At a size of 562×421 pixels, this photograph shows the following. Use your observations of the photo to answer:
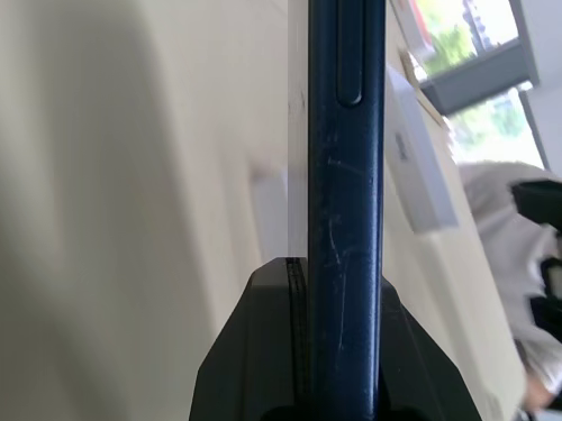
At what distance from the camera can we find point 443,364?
6.9 centimetres

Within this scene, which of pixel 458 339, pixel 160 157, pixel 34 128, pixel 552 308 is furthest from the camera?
pixel 458 339

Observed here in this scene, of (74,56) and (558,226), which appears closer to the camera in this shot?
(74,56)

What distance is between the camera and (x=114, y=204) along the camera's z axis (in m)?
0.131

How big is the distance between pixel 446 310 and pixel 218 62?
0.318 m

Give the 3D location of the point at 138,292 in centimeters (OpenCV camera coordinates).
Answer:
(-4.2, 2.4, 12.7)

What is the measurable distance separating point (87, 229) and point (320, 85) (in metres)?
0.088

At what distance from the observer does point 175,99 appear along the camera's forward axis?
0.573ft

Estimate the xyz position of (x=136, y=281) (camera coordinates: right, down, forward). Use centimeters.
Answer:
(-4.2, 2.1, 12.8)

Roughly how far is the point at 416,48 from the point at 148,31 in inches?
23.72

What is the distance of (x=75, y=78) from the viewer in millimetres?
136

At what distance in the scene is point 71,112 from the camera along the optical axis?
130 mm

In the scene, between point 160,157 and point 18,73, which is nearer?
point 18,73

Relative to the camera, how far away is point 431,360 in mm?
69

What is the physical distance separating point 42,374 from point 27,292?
0.019 metres

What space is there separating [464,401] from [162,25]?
175 millimetres

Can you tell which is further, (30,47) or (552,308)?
(552,308)

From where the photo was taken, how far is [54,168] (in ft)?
0.391

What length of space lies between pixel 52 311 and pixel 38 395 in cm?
2.0

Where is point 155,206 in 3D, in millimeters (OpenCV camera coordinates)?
(-42, -1, 146)

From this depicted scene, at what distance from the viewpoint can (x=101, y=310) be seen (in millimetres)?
115

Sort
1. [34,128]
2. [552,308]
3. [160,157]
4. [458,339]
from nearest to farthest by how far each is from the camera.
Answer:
1. [34,128]
2. [160,157]
3. [552,308]
4. [458,339]

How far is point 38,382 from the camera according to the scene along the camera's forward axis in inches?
3.79
